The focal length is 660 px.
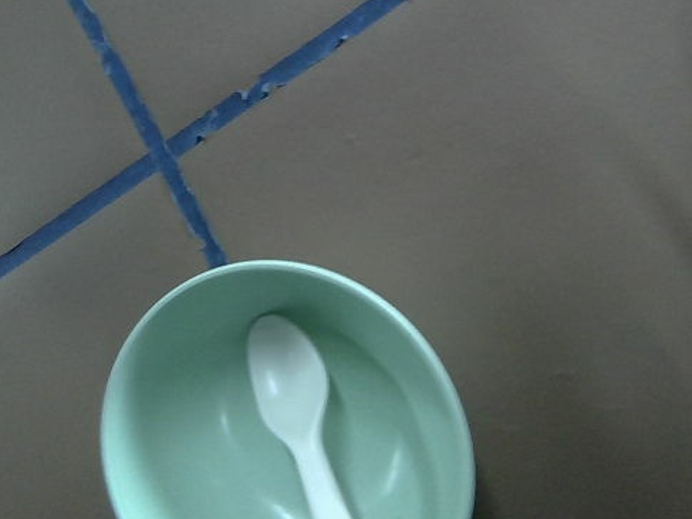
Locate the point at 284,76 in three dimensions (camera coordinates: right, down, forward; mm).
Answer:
(-25, -75, 266)

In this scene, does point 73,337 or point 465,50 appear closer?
point 465,50

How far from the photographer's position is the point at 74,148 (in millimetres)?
294

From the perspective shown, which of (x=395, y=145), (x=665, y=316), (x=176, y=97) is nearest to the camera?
(x=665, y=316)

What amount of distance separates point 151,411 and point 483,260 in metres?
0.135

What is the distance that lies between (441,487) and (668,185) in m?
0.129

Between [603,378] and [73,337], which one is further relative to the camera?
[73,337]

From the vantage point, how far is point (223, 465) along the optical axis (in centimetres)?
25.1

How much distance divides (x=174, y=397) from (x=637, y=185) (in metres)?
0.183

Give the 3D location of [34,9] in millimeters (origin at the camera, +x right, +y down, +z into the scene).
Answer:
(-146, -117, 296)

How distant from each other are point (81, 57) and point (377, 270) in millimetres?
167

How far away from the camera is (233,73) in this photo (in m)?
0.272

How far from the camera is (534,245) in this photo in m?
0.244

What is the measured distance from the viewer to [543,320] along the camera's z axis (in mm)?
244

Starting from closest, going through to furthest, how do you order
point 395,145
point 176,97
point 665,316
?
point 665,316 → point 395,145 → point 176,97

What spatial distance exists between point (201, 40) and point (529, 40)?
0.440ft

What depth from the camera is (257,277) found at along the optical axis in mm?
224

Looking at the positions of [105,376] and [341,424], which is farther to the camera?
[105,376]

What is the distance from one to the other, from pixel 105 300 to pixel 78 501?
0.094 metres

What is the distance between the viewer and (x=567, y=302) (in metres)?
0.242

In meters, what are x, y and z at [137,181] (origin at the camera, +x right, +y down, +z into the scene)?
(-0.092, -0.035, 0.285)

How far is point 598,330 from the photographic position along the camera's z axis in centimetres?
24.0

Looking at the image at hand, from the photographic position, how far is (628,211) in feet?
0.777
